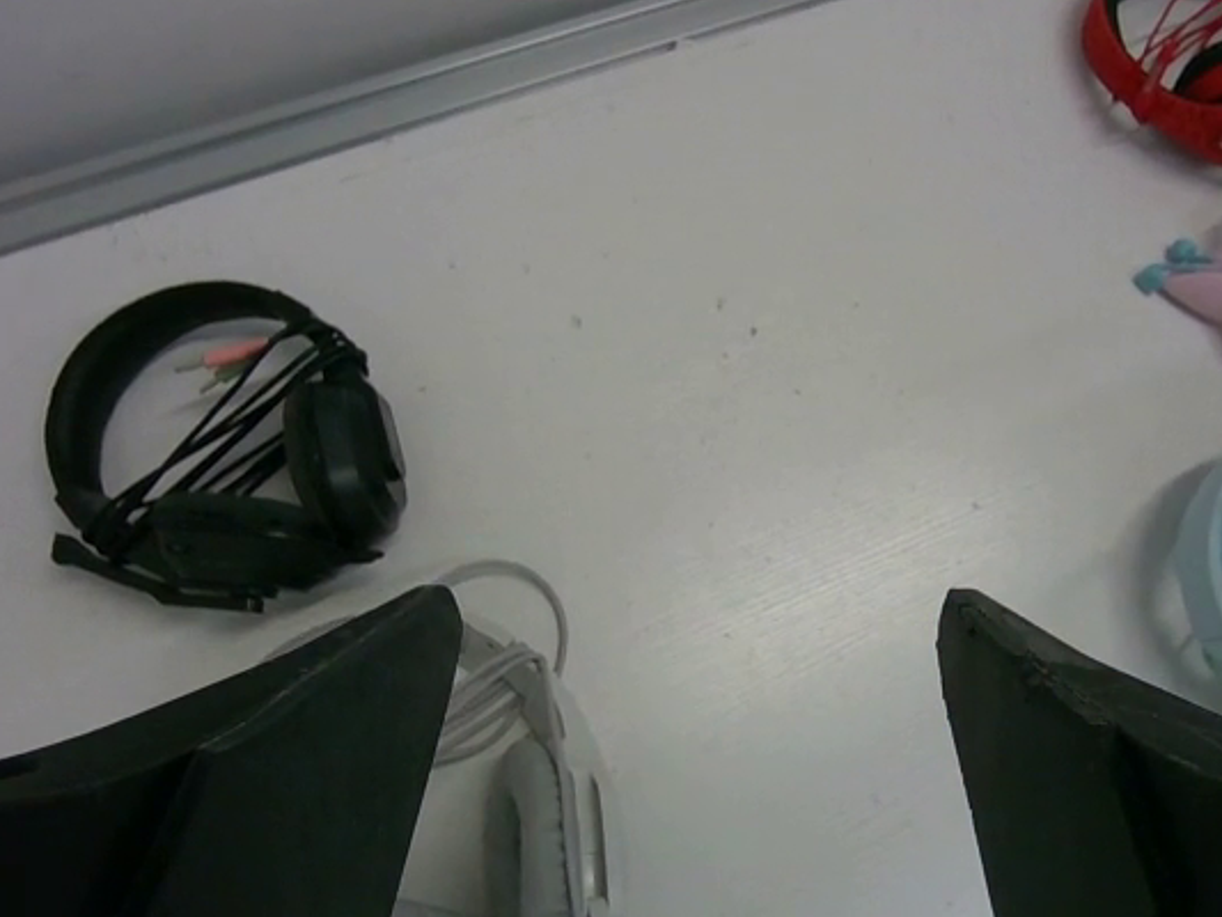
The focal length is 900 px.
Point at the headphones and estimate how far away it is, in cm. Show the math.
Location: (200, 544)
Endpoints: (47, 447), (397, 447)
Apparent span = 397 - 47 = 350 px
Physical span ≈ 17.6 cm
Distance from the camera = focal length · physical span / apparent span = 900 · 17.6 / 350 = 45.3 cm
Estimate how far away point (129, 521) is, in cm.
44.1
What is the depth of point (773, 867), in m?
0.474
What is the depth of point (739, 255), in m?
0.564
